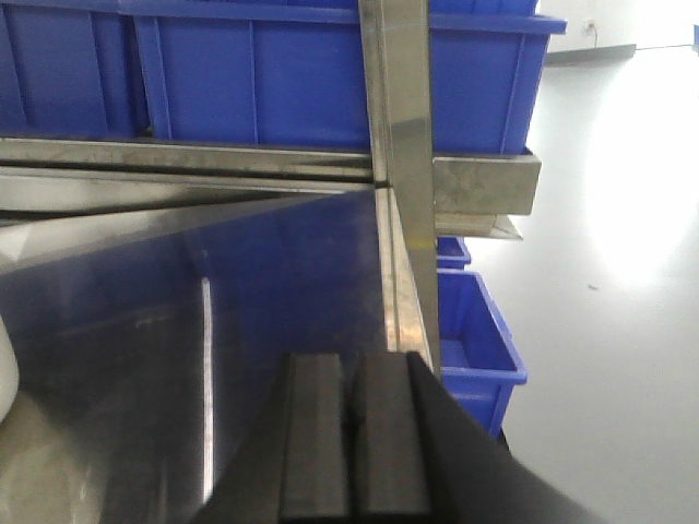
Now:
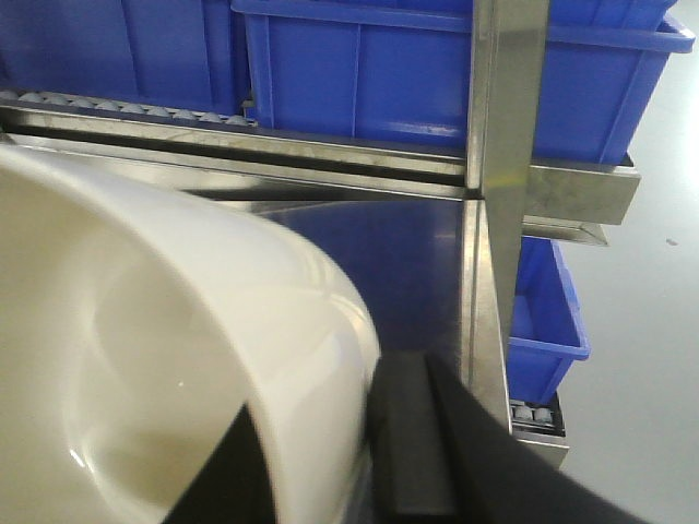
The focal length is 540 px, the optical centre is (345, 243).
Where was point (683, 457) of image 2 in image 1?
[640, 493]
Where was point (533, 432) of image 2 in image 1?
hidden
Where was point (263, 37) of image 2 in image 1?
[155, 43]
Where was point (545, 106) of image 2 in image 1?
[442, 98]
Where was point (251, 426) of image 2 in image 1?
on the gripper
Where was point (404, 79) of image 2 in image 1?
[303, 80]
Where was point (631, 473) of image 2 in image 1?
[591, 516]
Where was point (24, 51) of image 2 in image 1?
out of view
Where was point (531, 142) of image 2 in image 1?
[430, 122]
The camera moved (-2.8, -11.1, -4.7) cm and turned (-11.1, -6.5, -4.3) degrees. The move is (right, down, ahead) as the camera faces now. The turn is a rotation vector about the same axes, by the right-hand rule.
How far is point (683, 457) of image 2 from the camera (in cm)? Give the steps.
In image 1: (640, 493)
Lens distortion: small
Without the rotation = (640, 493) rotated by (11.1, 6.5, 4.3) degrees = (683, 410)
Disparity in y = 410 - 457 = -47 px
Pixels from centre = 410 - 243 = 167 px
Depth = (focal length * move down - pixels from centre * move ahead) / disparity = (540 * (-11.1) - 167 * (-4.7)) / (-47) = (-5994 - (-784.9)) / (-47) = -5209.1 / (-47) = 110.8 cm
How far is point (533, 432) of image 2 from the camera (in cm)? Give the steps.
In image 1: hidden, so can't triangulate
Depth ~ 92.2 cm
